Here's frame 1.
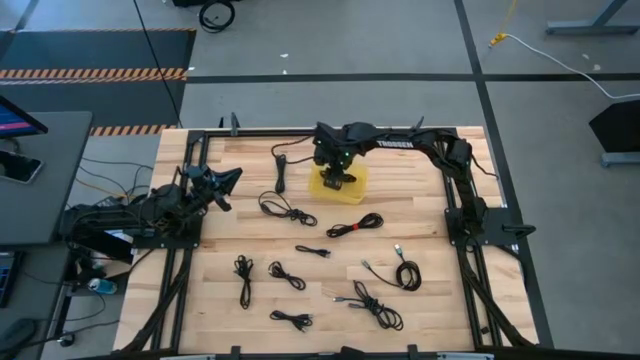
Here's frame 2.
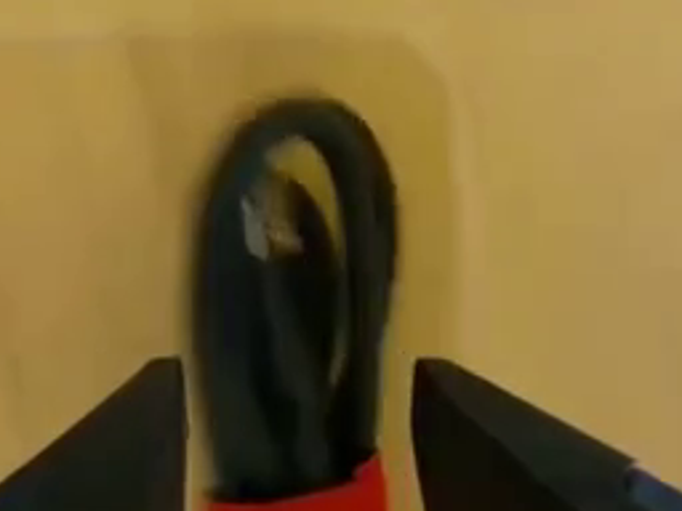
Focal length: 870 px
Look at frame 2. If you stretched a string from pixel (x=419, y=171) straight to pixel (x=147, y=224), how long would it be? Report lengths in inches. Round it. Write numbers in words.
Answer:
Two inches.
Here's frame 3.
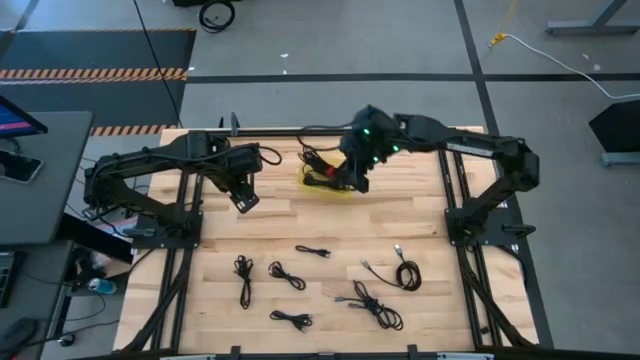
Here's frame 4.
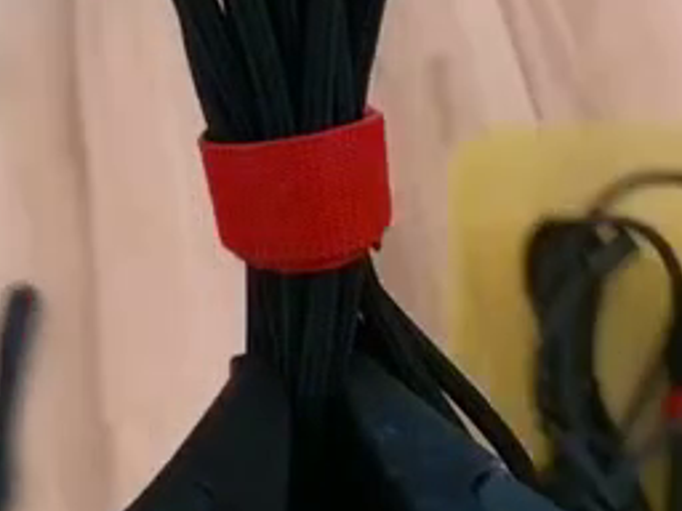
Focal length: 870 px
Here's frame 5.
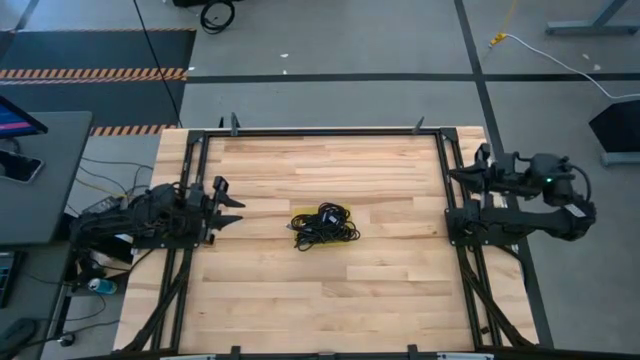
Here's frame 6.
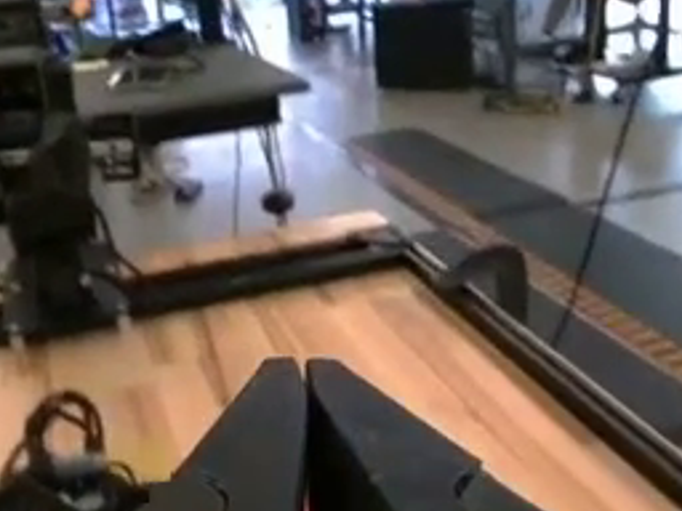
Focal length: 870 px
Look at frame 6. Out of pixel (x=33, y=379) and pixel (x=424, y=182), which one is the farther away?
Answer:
Pixel (x=424, y=182).
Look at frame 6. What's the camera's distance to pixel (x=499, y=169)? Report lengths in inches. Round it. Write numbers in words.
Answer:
One hundred sixty-four inches.
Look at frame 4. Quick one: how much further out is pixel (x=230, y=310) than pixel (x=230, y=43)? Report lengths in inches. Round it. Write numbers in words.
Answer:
Eleven inches.
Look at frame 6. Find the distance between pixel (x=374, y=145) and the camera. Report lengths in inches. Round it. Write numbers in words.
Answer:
One hundred eighty-three inches.
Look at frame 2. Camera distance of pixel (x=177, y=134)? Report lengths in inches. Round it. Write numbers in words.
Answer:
Six inches.
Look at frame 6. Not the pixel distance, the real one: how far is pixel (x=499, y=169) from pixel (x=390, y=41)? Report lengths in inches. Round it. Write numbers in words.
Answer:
Seventy-nine inches.
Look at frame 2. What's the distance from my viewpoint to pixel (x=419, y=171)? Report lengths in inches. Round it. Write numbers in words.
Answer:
Six inches.
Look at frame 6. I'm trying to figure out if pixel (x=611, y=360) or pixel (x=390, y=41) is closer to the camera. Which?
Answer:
Pixel (x=611, y=360).
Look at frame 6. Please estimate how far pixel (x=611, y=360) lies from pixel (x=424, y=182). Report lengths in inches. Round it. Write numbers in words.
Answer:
Sixty-six inches.
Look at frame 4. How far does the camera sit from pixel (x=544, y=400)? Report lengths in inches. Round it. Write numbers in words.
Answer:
Thirteen inches.
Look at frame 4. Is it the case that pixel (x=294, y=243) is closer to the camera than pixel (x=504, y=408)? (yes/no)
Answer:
Yes.
